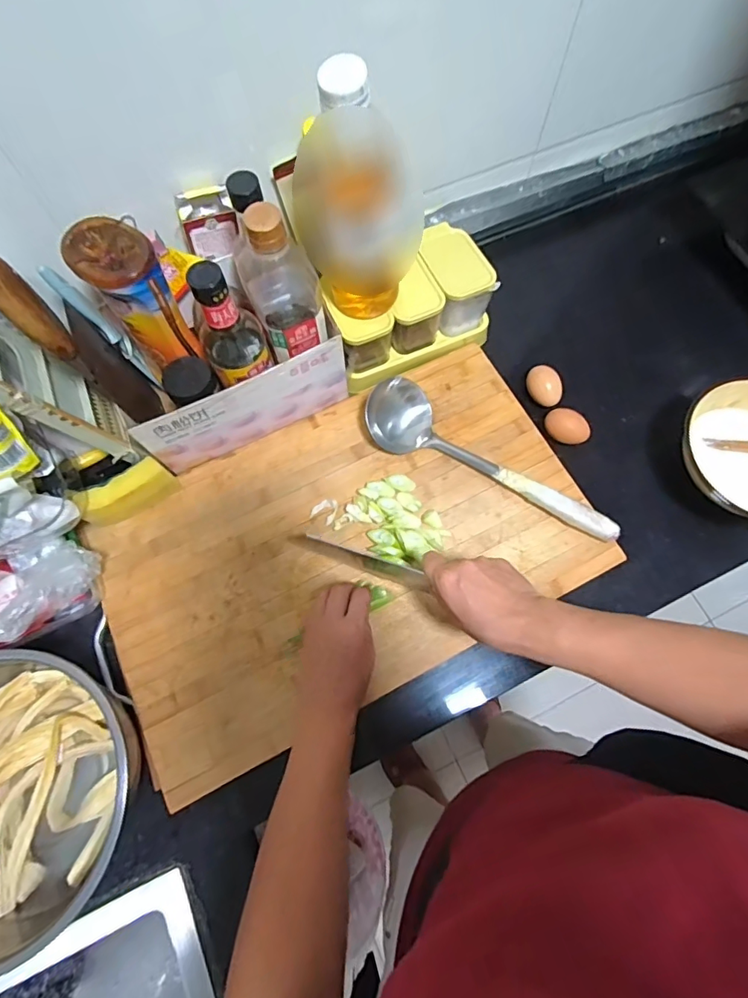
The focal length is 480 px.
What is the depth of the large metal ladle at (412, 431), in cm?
57.9
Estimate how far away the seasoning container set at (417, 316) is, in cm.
62.9
